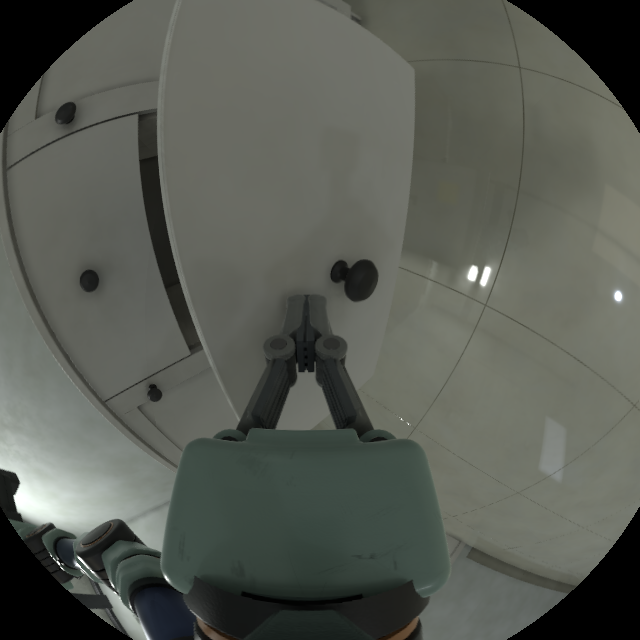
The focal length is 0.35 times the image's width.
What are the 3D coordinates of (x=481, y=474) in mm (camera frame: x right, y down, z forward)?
(660, 631, 584)

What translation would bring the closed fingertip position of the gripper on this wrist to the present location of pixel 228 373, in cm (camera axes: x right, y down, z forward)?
(-5.5, 3.6, 0.7)

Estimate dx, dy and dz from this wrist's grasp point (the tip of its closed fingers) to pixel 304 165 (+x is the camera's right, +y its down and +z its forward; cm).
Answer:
(-0.1, -9.4, -2.5)

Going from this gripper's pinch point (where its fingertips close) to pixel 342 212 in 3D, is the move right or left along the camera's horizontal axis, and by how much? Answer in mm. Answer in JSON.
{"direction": "right", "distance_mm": 25}

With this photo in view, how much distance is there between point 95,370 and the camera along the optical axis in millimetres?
252

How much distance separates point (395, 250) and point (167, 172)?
0.229 m

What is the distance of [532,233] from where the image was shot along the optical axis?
0.288 meters

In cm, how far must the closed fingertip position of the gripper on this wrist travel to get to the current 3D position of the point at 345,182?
10.4

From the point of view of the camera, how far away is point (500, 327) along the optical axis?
1.392ft

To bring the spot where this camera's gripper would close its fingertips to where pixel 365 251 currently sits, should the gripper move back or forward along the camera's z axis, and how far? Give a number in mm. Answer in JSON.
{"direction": "forward", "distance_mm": 59}

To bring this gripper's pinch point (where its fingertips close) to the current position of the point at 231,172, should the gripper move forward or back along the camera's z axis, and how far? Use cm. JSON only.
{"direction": "back", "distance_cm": 5.0}

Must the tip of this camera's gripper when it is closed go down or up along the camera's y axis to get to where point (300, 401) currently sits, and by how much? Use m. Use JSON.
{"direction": "down", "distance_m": 0.088}

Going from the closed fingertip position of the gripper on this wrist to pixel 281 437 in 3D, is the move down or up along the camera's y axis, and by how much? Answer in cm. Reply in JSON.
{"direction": "down", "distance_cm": 3.2}

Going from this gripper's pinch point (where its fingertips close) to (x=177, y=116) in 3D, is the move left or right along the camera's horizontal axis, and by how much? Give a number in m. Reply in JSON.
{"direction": "left", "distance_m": 0.053}

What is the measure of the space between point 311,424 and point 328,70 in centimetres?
37.0

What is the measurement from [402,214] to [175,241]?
8.61 inches

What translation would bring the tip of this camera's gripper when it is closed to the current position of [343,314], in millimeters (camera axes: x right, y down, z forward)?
(31, -7, 79)

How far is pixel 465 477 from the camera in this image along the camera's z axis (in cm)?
65.5

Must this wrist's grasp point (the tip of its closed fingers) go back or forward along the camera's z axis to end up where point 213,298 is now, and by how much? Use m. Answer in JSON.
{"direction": "back", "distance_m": 0.024}

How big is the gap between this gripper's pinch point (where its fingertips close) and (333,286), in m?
0.060
